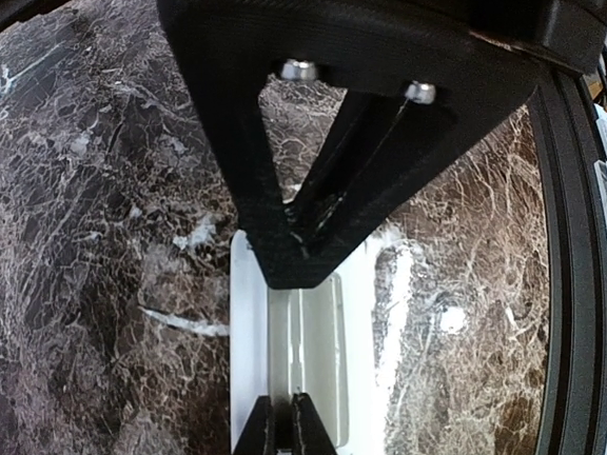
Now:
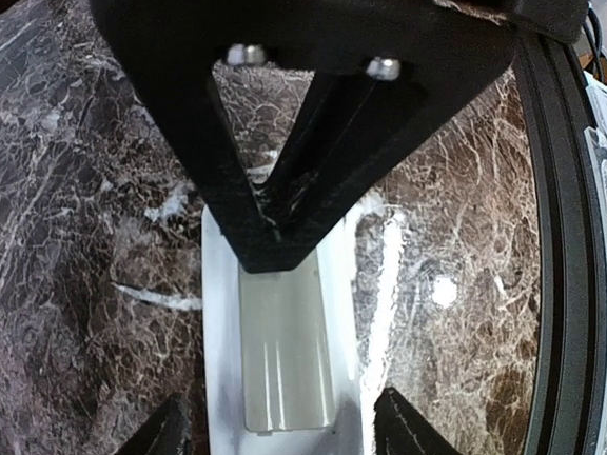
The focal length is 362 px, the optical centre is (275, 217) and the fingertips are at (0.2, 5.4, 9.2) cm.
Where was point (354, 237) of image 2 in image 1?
[374, 270]
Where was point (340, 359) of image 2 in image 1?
[359, 386]
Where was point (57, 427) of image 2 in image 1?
[78, 443]
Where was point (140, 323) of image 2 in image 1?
[166, 347]
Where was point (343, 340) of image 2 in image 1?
[361, 368]
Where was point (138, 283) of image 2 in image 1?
[165, 308]
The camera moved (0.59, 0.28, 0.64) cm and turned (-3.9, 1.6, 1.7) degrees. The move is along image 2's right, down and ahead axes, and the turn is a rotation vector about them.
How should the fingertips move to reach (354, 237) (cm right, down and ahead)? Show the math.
Match in image 1: (374, 270)
Lens distortion: too large to triangulate
Depth ≈ 13.8 cm
Right of the camera = (x − centre x) × depth / focal length = (354 − 275) × 13.8 / 362 = 3.0 cm
Down from the camera = (y − centre y) × depth / focal length = (237 − 217) × 13.8 / 362 = 0.8 cm
From the fingertips = (right, down, depth) − fingertips = (3.0, 0.8, 13.8) − (0.2, 5.4, 9.2) = (2.8, -4.6, 4.6) cm
If I closed now, would that point be between the fingertips? no
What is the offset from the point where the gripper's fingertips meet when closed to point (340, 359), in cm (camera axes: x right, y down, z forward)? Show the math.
Match in image 1: (359, 386)
Lens distortion: too large to triangulate
Depth ≈ 11.6 cm
Right of the camera ≈ 2.2 cm
Down from the camera ≈ 4.9 cm
From the fingertips = (right, down, depth) − fingertips = (2.2, 4.9, 11.6) − (0.2, 5.4, 9.2) = (2.0, -0.5, 2.4) cm
If I closed now, would that point be between the fingertips? no
